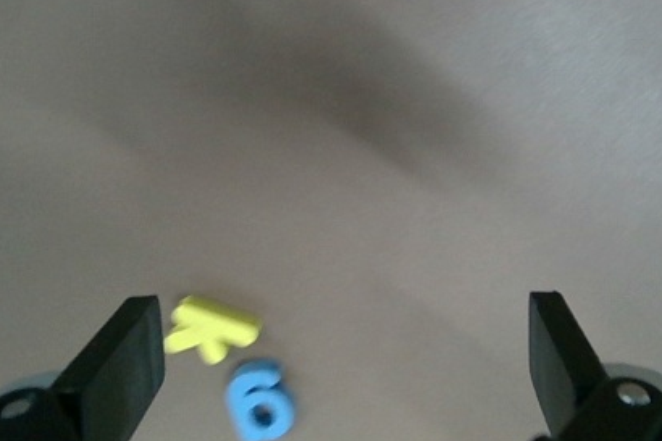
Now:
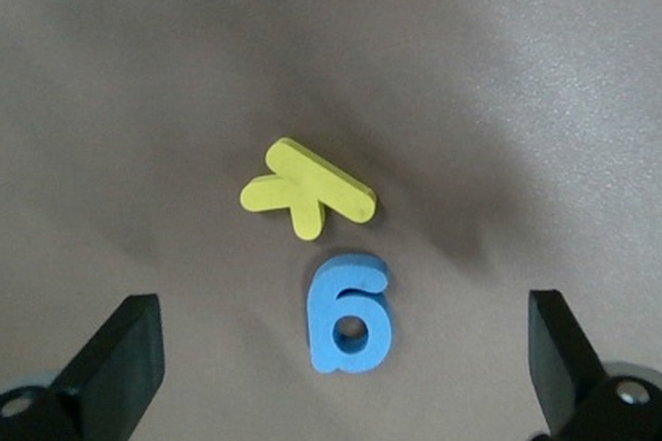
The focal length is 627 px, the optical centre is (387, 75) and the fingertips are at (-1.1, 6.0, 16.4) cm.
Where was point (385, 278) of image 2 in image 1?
[279, 373]
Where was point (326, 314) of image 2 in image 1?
[241, 407]
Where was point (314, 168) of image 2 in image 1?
[211, 315]
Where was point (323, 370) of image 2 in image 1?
out of view
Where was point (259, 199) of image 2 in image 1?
[175, 343]
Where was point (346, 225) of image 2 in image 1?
[244, 344]
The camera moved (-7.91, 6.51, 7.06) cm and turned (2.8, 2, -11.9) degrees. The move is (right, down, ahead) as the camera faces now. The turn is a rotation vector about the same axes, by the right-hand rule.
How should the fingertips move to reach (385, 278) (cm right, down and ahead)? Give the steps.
In image 1: (279, 373)
Lens distortion: small
Without the rotation = (279, 373) rotated by (-2.8, -2, 11.9) degrees = (189, 382)
Shift in x = 189 - 385 = -196 px
Pixels from centre = 189 - 387 = -198 px
Depth = (focal length · move right - pixels from centre · move ahead) / shift = (627 · (-7.91) - (-198) · 7.06) / (-196) = (-4959.57 - (-1397.88)) / (-196) = -3561.69 / (-196) = 18.2 cm
Right of the camera = (x - centre x) · depth / focal length = (385 - 387) · 18.2 / 627 = -0.1 cm
Down from the camera = (y - centre y) · depth / focal length = (278 - 75) · 18.2 / 627 = 5.9 cm
From the fingertips = (right, down, depth) - fingertips = (-0.1, 5.9, 18.2) - (-1.1, 6.0, 16.4) = (1.0, -0.1, 1.8) cm
If I closed now, would that point be between the fingertips? no
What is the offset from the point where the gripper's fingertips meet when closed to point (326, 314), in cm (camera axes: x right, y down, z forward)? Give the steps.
In image 1: (241, 407)
Lens distortion: small
Without the rotation = (241, 407) rotated by (-2.8, -2, 11.9) degrees = (142, 410)
Shift in x = 142 - 326 = -184 px
Pixels from centre = 142 - 387 = -245 px
Depth = (focal length · move right - pixels from centre · move ahead) / shift = (627 · (-7.91) - (-245) · 7.06) / (-184) = (-4959.57 - (-1729.7)) / (-184) = -3229.87 / (-184) = 17.6 cm
Right of the camera = (x - centre x) · depth / focal length = (326 - 387) · 17.6 / 627 = -1.7 cm
Down from the camera = (y - centre y) · depth / focal length = (314 - 75) · 17.6 / 627 = 6.7 cm
From the fingertips = (right, down, depth) - fingertips = (-1.7, 6.7, 17.6) - (-1.1, 6.0, 16.4) = (-0.6, 0.7, 1.2) cm
If I closed now, would that point be between the fingertips? maybe
